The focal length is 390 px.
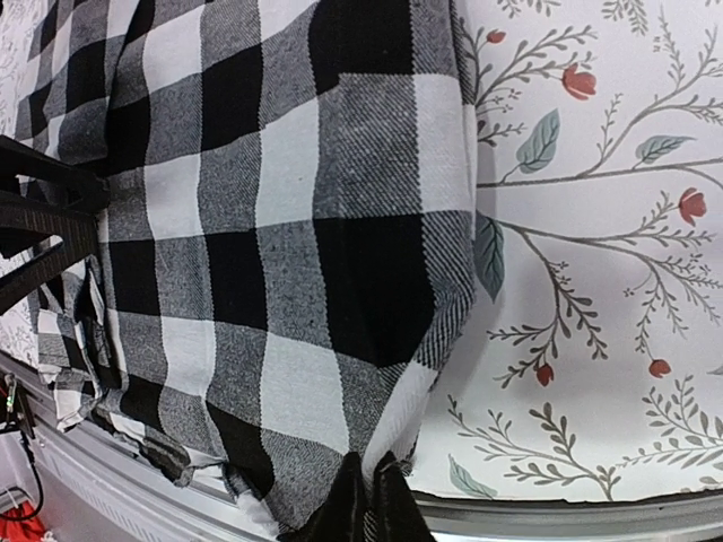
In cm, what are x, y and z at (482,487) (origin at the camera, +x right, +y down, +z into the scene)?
(4.8, 8.8, 13.3)

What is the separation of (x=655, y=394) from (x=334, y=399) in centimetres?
11.5

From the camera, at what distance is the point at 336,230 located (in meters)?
0.110

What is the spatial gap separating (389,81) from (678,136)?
98 mm

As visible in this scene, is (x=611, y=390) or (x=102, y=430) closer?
(x=611, y=390)

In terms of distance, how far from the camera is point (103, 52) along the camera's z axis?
0.159 metres

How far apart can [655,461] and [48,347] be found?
1.195ft

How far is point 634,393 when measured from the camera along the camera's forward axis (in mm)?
108

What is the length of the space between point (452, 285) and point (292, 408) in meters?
0.076

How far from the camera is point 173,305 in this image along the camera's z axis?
17.4 centimetres

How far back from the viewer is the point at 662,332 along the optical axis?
103 mm

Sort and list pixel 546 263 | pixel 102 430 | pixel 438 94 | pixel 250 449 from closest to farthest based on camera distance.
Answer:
pixel 438 94
pixel 546 263
pixel 250 449
pixel 102 430

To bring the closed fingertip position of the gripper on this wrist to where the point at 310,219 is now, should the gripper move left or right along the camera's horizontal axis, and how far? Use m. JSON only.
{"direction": "left", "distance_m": 0.018}

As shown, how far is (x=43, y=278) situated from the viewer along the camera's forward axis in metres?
0.119

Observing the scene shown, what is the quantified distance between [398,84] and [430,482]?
0.482 ft

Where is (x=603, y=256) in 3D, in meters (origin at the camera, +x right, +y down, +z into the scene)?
(0.078, -0.004, 0.109)

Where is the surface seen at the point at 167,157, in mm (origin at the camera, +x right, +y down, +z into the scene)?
(-94, -53, 163)

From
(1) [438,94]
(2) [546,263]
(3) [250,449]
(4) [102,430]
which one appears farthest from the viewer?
(4) [102,430]

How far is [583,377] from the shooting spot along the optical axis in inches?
4.54

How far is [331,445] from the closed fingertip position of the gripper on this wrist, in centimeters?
3.3

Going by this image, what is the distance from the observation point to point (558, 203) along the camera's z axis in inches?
4.43

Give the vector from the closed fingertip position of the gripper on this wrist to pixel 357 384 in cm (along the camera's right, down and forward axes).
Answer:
(-0.3, -1.7, 2.2)

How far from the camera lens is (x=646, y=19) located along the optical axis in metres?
0.089

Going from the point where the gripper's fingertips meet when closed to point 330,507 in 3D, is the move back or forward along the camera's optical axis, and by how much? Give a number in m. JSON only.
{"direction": "back", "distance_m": 0.027}

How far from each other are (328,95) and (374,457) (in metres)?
0.102

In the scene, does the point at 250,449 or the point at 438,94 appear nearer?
the point at 438,94
